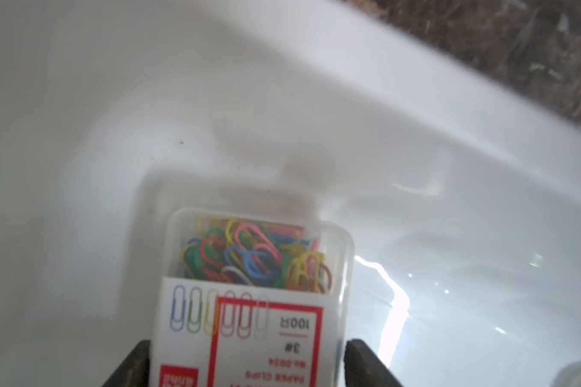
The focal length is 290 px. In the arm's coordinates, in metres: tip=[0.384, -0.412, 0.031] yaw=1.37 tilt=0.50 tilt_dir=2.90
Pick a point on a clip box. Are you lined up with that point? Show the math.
Clip box: pixel (252, 315)
Going straight down, the gripper lands at: (250, 356)
Error right in the image ≈ 0.000 m
Error up in the image ≈ 0.020 m
Image right, in the arm's axes = (cos(yaw), sin(yaw)) = (cos(1.37), sin(1.37)) = (0.199, 0.980)
Image up, in the arm's axes = (-sin(yaw), cos(yaw)) = (-0.980, 0.199)
Move = error right × image right + error up × image up = 0.000 × (0.199, 0.980) + 0.020 × (-0.980, 0.199) = (-0.020, 0.004) m
Target = tip + move = (0.384, -0.412) + (-0.020, 0.004) = (0.364, -0.408) m
Distance to move = √((-0.020)² + 0.004²) = 0.02040 m
Lined up (within 0.02 m)? 0.02040 ≥ 0.02, so no
